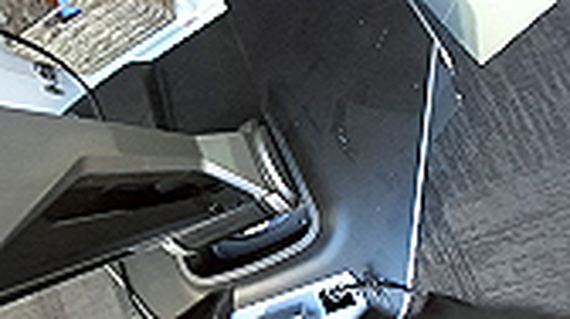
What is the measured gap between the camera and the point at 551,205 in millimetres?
564

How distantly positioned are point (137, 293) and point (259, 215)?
0.919 ft

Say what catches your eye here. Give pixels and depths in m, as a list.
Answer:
- floor (510, 171): 0.587 m

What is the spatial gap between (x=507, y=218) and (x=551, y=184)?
0.100m

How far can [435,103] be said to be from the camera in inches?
14.96

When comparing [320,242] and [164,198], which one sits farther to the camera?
[320,242]

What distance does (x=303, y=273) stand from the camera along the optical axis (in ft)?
1.283

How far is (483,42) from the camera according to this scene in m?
0.498

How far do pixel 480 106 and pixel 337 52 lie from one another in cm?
38.8

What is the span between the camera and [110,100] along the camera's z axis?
548 millimetres

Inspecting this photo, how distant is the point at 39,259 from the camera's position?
4.79 inches

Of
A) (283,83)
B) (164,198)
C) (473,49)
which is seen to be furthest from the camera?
(473,49)

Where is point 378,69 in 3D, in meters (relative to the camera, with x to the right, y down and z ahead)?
(0.134, -0.122, 0.389)

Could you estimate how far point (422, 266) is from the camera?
0.631 m

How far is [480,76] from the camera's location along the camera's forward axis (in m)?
0.605

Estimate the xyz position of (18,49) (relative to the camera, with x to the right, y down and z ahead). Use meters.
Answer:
(-0.541, -0.237, 0.615)

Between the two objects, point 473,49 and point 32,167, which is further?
point 473,49

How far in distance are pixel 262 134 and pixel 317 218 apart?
12.5 centimetres
